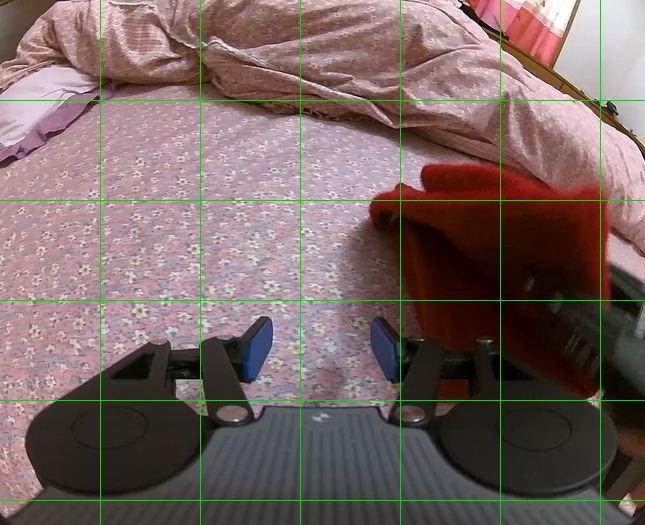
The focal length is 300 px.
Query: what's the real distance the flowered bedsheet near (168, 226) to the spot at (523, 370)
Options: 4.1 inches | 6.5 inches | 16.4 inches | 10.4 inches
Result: 10.4 inches
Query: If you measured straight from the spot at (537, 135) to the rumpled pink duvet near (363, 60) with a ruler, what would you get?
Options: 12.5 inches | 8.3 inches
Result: 12.5 inches
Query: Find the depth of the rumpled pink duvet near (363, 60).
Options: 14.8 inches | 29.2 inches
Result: 14.8 inches
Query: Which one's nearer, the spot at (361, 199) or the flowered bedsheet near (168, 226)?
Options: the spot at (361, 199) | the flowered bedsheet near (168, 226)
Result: the flowered bedsheet near (168, 226)
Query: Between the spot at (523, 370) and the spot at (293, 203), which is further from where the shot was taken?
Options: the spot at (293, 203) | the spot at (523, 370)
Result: the spot at (293, 203)
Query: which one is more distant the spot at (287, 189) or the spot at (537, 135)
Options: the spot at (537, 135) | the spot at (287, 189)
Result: the spot at (537, 135)
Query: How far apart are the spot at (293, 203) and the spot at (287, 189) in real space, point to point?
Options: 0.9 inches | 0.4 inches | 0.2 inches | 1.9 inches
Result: 0.9 inches
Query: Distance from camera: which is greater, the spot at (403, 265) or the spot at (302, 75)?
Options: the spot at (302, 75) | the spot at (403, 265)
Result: the spot at (302, 75)
